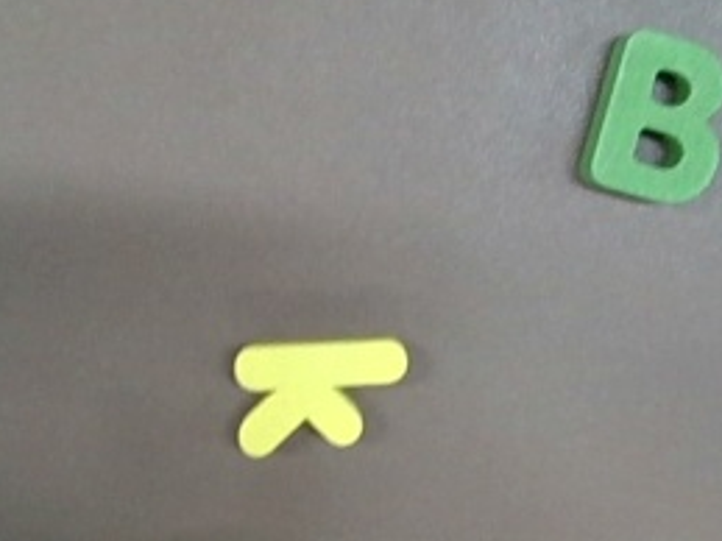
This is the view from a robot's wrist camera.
[request] Quick one: depth of the spot at pixel (394, 196)?
[reply] approx. 21.6 centimeters
[request] Estimate the true distance between the spot at pixel (664, 330) and the spot at pixel (427, 73).
[reply] approx. 7.1 centimeters
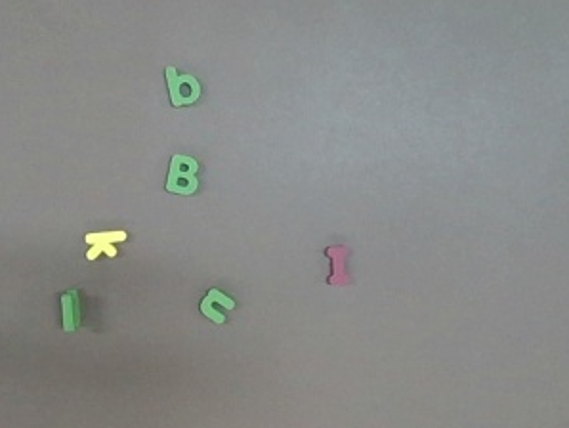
[request] Quick one: depth of the spot at pixel (436, 90)?
[reply] approx. 61.1 centimeters
[request] Estimate the true distance between the spot at pixel (73, 239) and the spot at pixel (235, 100).
[reply] approx. 17.6 centimeters
